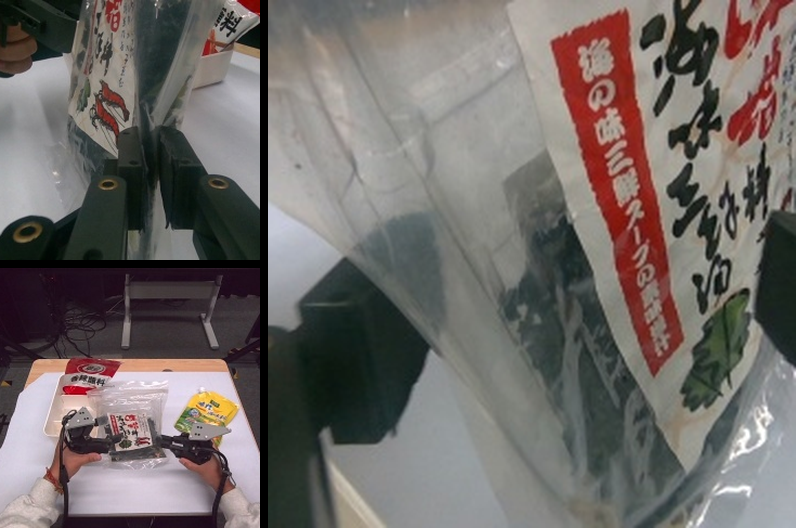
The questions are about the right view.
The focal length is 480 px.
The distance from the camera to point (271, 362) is 7 cm.
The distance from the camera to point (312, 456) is 6 cm.
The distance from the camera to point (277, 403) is 6 cm.
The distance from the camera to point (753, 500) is 18 cm.
